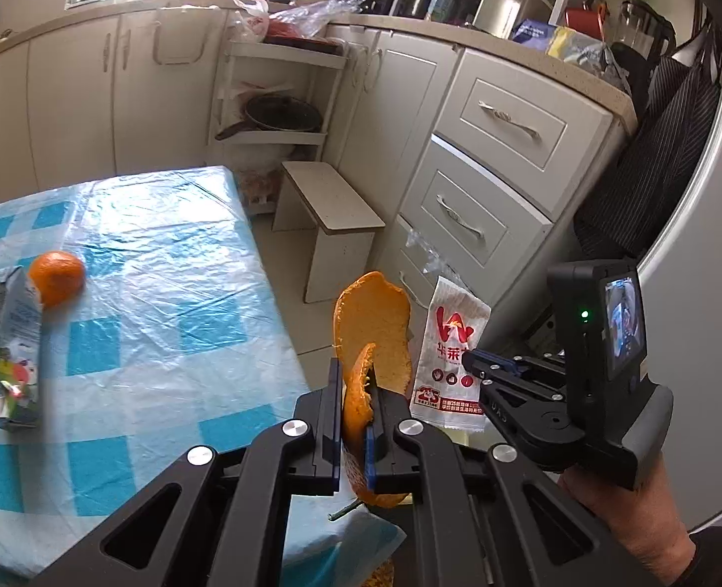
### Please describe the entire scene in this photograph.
The photograph shows a kitchen with white cabinets and drawers, a low stool, and a table covered with a blue and white checked cloth. In the foreground, black gripper jaws hold a piece of orange peel, while a second hand-held gripper at the right holds a white paper packet with red printing. An orange fruit and a carton are on the table at the left.

### Which has more distance from the camera: the drawers seen at (490, 179) or the low white stool seen at (331, 215)?
low white stool

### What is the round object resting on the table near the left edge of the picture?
It is an orange fruit.

### What's the camera-distance offset of point (159, 364) beyond point (222, 470) in centimetres?
13.1

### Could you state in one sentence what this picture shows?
The picture shows a black gripper holding orange peel in a kitchen, beside another gripper that holds a printed paper packet.

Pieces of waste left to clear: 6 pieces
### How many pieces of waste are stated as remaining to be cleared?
There are 6 pieces of waste left to clear.

